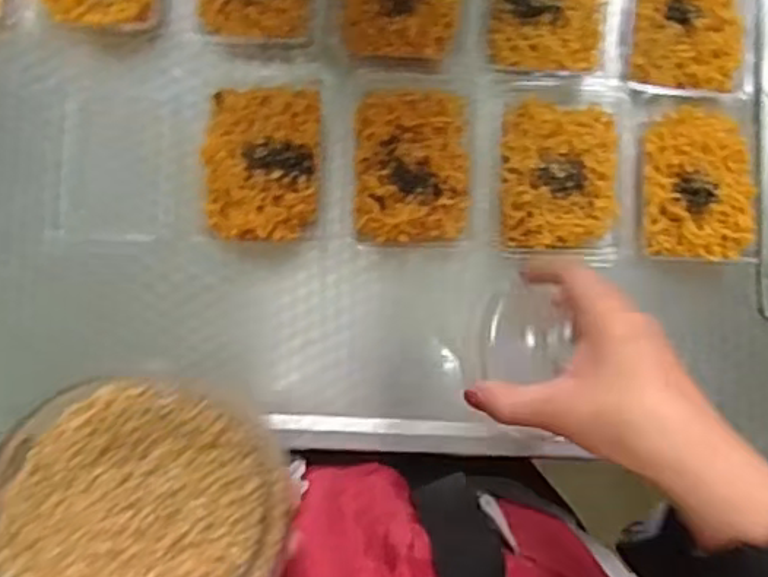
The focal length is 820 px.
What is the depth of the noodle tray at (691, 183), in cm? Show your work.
Opposite edges: (699, 105), (699, 261)
Actual size ≈ 10.4 cm
Size in pixels = 261 - 105 = 156 px
Distance = focal length · actual size / size in pixels = 820 · 10.4 / 156 = 54.7 cm
